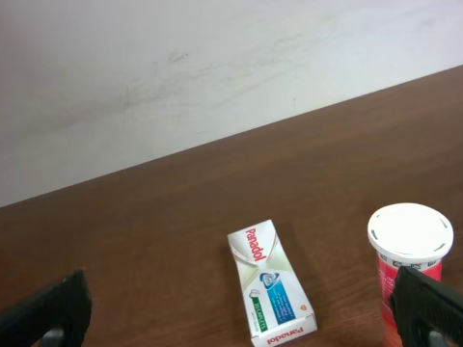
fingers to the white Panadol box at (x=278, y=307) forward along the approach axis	105 mm
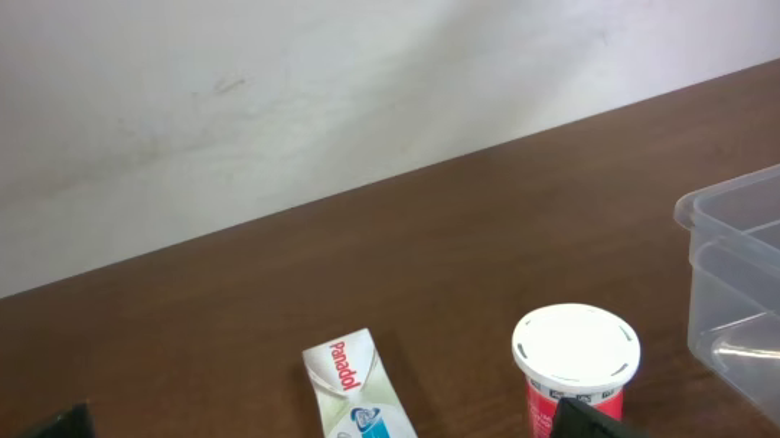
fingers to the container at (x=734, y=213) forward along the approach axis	160 mm
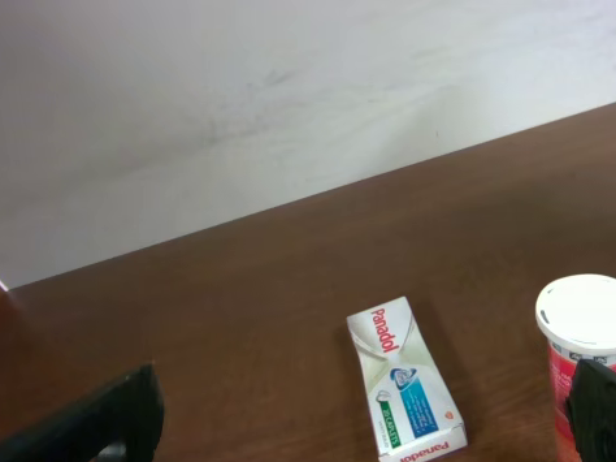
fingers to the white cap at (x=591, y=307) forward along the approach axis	47 mm
